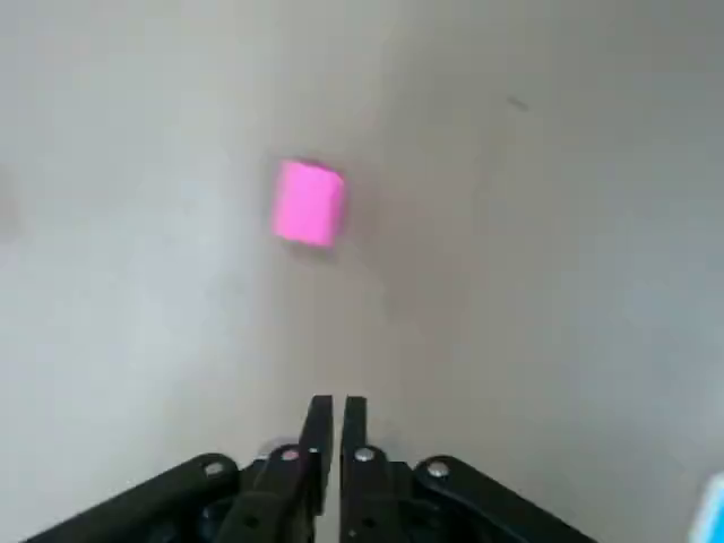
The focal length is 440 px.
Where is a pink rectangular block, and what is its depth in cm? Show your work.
Pixel: (310, 192)
Edges: (302, 242), (314, 165)
Size in pixels = sqrt((314 - 302)^2 + (242 - 165)^2) = 78 px
True size: about 3.4 cm
Depth = focal length * true size / size in pixels = 440 * 3.4 / 78 = 19.2 cm
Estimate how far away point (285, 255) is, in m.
0.207
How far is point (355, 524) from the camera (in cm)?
7.7
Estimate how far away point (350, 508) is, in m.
0.081
